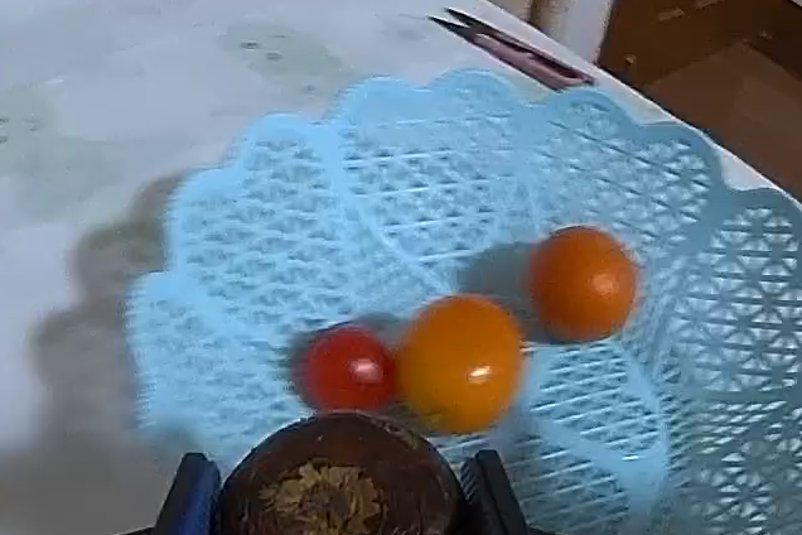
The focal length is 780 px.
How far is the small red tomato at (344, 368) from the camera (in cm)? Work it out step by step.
Actual size ≈ 3.0 cm
Opposite edges: (291, 368), (395, 368)
Size in pixels = 395 − 291 = 104 px
Distance = focal length × actual size / size in pixels = 780 × 3.0 / 104 = 22.5 cm
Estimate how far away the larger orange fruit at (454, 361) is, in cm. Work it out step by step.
Actual size ≈ 3.6 cm
Opposite edges: (404, 334), (515, 394)
Size in pixels = √((515 − 404)² + (394 − 334)²) = 126 px
Distance = focal length × actual size / size in pixels = 780 × 3.6 / 126 = 22.3 cm
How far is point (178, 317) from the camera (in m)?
0.199
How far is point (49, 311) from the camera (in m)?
0.252
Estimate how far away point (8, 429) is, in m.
0.219
